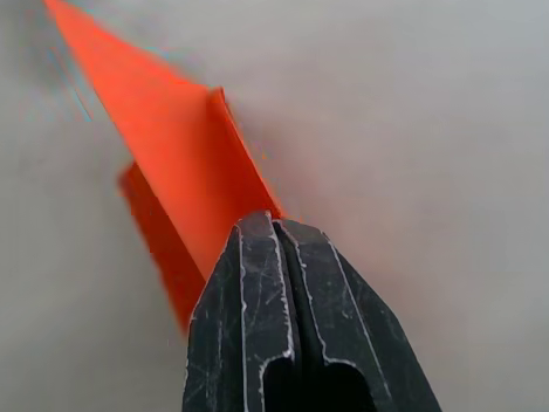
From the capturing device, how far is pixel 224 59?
161mm

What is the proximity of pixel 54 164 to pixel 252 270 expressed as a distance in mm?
125

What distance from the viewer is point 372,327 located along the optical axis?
0.066 meters

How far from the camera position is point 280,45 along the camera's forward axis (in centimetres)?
15.9

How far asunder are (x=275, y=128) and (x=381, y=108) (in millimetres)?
34

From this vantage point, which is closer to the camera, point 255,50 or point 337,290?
point 337,290

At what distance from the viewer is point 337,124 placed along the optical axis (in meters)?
0.144

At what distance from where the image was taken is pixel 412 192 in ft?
0.435

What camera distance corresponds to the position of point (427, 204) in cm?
13.1

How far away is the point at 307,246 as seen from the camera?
0.256 feet

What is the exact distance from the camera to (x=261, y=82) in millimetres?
154

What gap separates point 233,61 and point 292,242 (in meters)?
0.100

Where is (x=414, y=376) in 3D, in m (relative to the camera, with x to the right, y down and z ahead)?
(0.018, 0.022, 0.062)

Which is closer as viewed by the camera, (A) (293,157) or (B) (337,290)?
(B) (337,290)

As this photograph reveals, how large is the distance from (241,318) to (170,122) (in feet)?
0.277

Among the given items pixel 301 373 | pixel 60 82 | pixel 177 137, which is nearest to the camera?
pixel 301 373

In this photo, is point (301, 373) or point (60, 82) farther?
point (60, 82)

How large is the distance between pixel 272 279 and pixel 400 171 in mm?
79

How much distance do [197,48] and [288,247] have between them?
0.370 ft

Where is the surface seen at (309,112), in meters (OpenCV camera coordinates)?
(0.011, -0.030, 0.147)

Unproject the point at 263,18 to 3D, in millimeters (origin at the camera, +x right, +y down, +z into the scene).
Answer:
(-4, -70, 166)

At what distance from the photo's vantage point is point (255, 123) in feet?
0.483

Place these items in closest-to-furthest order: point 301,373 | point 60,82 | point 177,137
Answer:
1. point 301,373
2. point 177,137
3. point 60,82
